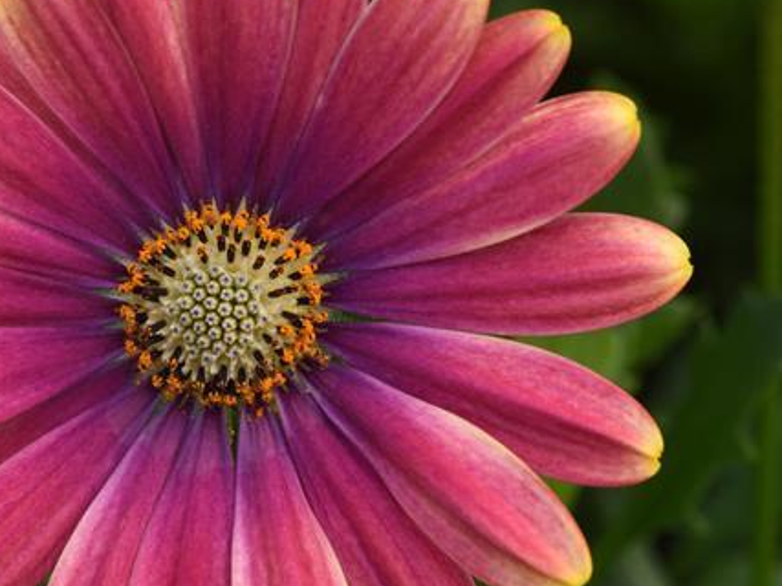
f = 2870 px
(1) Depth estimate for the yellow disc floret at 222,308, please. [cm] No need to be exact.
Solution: Estimated at 22 cm.
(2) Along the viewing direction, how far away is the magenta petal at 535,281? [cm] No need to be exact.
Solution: It's 20 cm away.
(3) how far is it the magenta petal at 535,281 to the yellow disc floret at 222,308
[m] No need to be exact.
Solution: 0.03 m or so.
